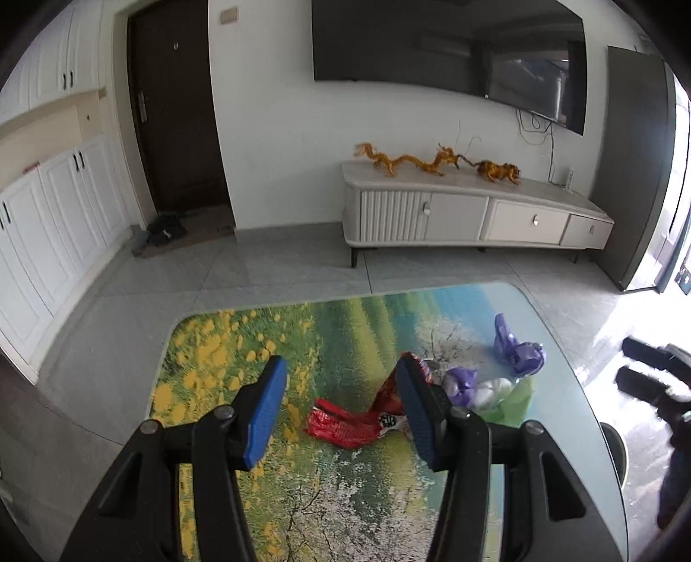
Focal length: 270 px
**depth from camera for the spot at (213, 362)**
Approximately 0.31m.

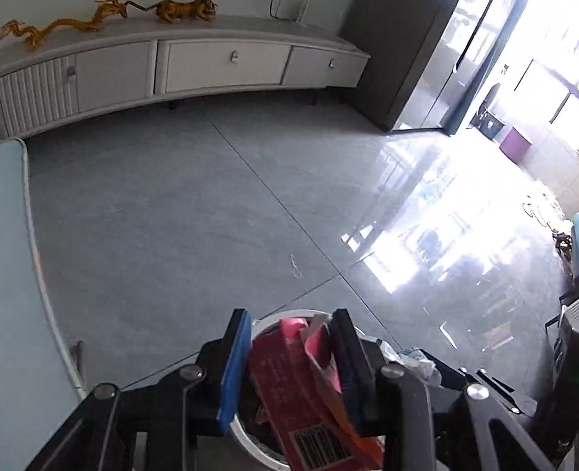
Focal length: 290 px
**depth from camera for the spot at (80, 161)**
Approximately 0.81m.

